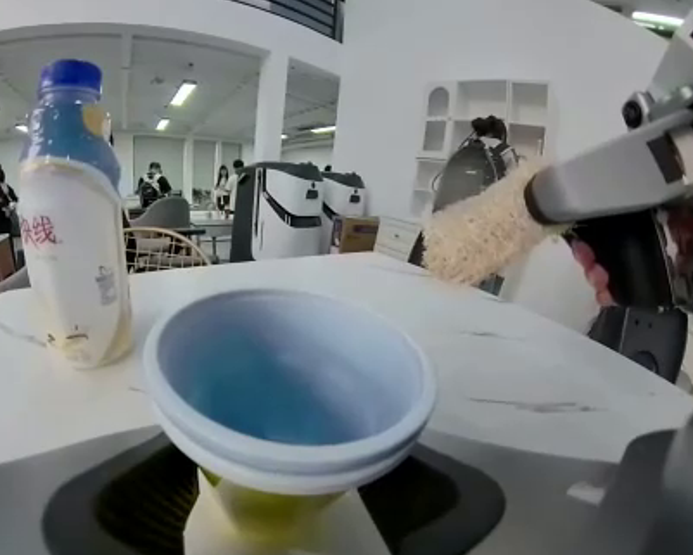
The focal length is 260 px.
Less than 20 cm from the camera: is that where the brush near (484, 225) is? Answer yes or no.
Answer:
Yes.
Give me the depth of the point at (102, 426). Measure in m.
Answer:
0.083 m.
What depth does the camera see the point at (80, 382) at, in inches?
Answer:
3.9 in.
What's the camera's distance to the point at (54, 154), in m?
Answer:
0.075 m.
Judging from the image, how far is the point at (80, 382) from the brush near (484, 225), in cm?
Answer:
24.9 cm.
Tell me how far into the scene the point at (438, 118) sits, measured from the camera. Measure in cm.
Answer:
198.8 cm.
